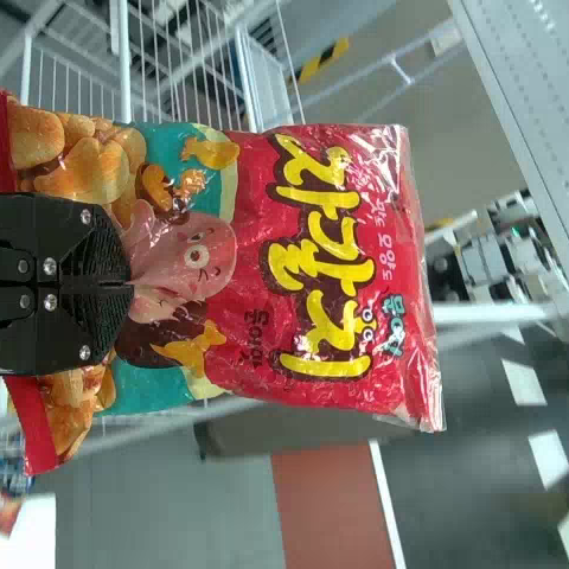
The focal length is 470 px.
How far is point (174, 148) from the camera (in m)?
0.201
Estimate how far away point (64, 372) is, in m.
0.175
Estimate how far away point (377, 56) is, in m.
1.949
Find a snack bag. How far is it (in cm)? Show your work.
Pixel: (273, 243)
Endpoints: (201, 396), (215, 131)
Apparent size = √((215 − 201)² + (396 − 131)²) = 265 px
True size ≈ 11.7 cm
Depth = focal length × true size / apparent size = 470 × 11.7 / 265 = 20.8 cm
